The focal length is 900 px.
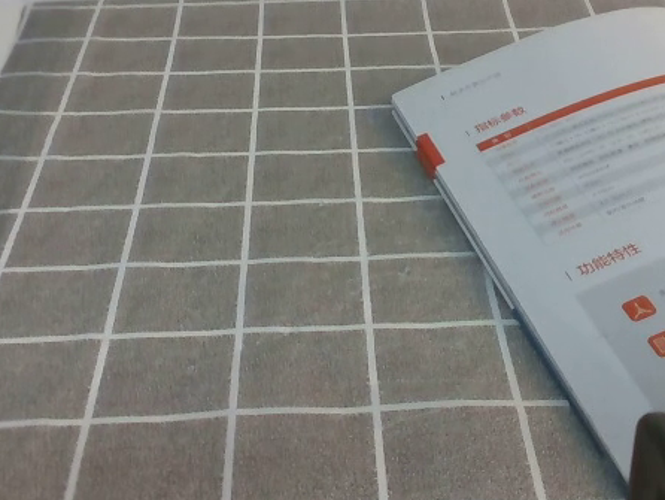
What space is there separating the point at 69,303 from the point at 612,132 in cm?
25.9

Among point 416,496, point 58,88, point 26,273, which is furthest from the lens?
point 58,88

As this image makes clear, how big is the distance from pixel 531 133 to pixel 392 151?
0.07 metres

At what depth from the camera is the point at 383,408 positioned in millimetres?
324

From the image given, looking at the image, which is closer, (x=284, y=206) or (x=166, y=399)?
(x=166, y=399)

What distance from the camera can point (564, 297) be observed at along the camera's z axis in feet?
1.17

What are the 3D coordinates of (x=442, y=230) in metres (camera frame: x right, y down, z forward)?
(0.049, -0.009, 0.399)

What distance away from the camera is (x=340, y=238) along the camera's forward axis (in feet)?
1.31

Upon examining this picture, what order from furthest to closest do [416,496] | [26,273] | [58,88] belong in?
[58,88] → [26,273] → [416,496]

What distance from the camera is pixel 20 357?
1.150ft

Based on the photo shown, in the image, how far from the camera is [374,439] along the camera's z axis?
31.3cm

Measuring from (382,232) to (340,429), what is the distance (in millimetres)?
111

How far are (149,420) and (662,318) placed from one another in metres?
0.20

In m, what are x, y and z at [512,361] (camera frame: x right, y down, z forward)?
(0.068, 0.042, 0.338)

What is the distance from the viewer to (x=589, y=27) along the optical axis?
502 millimetres

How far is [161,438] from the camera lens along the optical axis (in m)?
0.32

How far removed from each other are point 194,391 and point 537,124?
0.726 feet

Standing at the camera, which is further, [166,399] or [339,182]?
[339,182]

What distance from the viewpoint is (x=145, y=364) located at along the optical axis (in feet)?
1.13

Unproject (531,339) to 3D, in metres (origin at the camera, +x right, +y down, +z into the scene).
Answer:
(0.077, 0.035, 0.347)

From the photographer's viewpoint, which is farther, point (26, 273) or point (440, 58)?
point (440, 58)

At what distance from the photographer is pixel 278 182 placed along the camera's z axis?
16.98 inches

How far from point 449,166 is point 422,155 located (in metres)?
0.02
